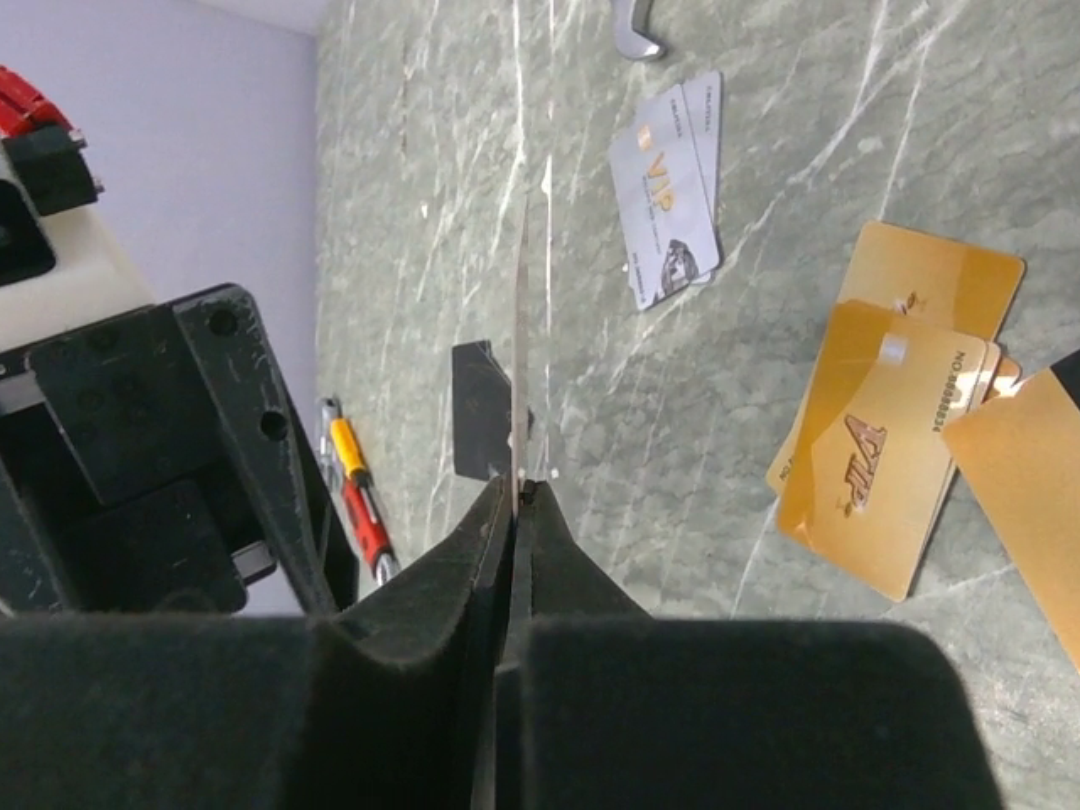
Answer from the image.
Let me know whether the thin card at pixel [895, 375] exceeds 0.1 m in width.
no
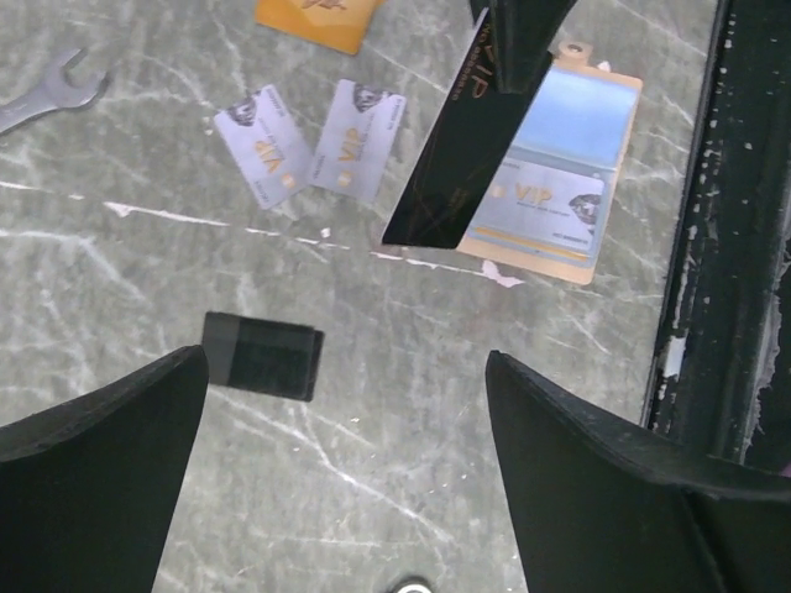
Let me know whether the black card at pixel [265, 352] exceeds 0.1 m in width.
no
